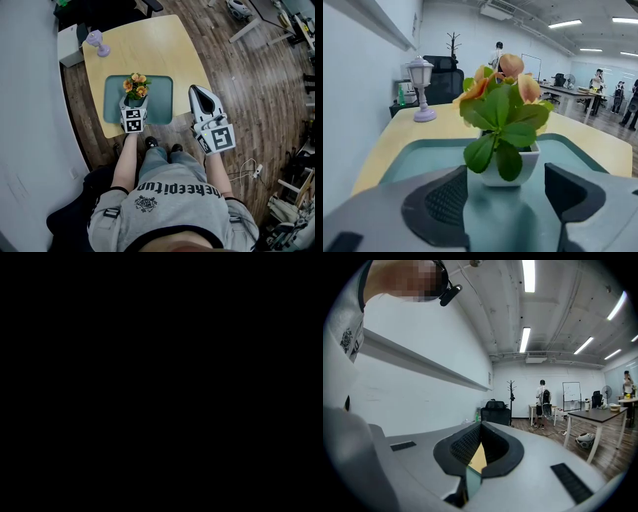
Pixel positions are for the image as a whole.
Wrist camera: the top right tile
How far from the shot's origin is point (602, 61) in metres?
3.161

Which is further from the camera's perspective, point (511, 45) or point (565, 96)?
point (511, 45)

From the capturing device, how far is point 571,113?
2.556 m

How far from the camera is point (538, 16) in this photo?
2814 mm

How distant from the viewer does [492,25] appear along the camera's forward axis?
302.0 cm

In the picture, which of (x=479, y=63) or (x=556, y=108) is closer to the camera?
(x=556, y=108)

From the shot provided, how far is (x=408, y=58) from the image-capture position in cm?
228.7

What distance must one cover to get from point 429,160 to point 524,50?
5324 millimetres

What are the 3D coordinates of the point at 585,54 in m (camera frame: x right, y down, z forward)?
(6.183, -4.303, 3.917)

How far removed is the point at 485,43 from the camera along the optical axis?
3339 millimetres

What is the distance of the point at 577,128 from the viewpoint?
0.271 metres

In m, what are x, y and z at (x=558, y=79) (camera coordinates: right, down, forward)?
(2.732, -1.642, 3.033)

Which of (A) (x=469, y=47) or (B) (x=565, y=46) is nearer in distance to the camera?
(A) (x=469, y=47)

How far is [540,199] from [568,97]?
1.535 metres

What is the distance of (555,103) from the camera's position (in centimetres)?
362.2

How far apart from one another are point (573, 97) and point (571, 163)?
141.3 cm

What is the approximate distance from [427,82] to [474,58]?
3.861m

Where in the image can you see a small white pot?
(528,165)
